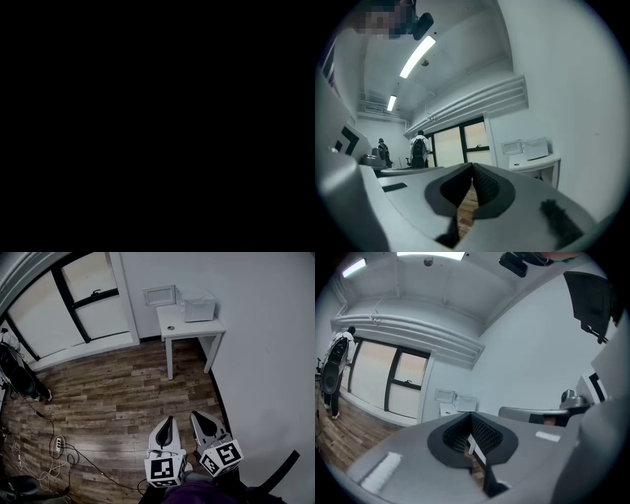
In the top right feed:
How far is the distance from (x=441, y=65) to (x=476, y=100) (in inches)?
63.92

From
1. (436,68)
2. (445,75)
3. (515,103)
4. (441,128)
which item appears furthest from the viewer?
(441,128)

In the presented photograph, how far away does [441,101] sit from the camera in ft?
8.148

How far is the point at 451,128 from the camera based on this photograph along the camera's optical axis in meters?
2.658

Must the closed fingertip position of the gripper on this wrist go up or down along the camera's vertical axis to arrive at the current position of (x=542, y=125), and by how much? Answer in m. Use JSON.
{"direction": "up", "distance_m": 0.067}

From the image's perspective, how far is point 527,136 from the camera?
4.288 feet

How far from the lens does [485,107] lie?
72.19 inches

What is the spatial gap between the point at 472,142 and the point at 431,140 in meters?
2.247

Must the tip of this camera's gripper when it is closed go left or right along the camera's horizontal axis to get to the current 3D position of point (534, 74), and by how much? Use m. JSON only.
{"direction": "right", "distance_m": 0.777}

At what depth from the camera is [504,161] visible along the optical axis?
4.814 feet

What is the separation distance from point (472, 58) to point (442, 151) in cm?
339.6

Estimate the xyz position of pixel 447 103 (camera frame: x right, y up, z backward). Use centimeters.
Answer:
(-87.2, 76.2, -231.7)

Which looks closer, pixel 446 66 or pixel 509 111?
pixel 509 111

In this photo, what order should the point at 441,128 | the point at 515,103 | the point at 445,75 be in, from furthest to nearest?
the point at 441,128 → the point at 445,75 → the point at 515,103

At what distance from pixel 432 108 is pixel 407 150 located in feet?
9.601

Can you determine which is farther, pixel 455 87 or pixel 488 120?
pixel 455 87

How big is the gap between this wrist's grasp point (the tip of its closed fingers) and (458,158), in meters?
2.517

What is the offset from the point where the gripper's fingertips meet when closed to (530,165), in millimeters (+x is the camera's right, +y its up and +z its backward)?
(618, -374, -514)

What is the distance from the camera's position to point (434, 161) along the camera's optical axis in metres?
2.898

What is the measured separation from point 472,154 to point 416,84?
10.405 feet

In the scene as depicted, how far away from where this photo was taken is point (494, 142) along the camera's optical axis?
1632 millimetres

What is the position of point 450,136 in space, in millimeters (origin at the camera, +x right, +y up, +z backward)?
(-840, -363, -2635)

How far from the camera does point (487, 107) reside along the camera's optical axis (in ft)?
5.949

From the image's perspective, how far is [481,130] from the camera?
2114mm

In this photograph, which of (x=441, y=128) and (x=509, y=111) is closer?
(x=509, y=111)

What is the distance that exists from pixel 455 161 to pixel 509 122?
84.16 inches

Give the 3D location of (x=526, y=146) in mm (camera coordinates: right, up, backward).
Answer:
(659, -257, -787)
